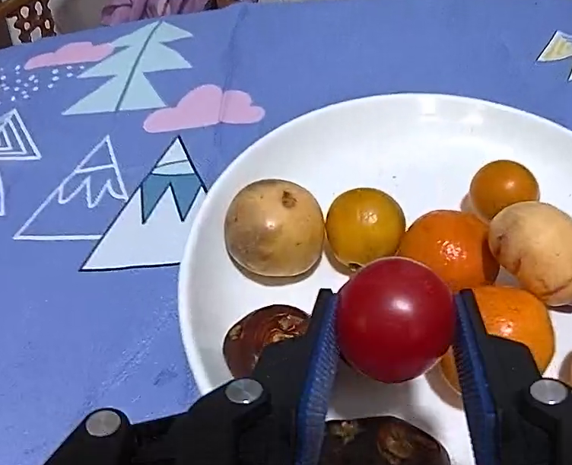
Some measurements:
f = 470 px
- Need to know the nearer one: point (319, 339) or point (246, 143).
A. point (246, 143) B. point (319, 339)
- B.
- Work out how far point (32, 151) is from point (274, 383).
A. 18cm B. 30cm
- B.
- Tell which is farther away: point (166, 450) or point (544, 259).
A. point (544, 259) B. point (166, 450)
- A.
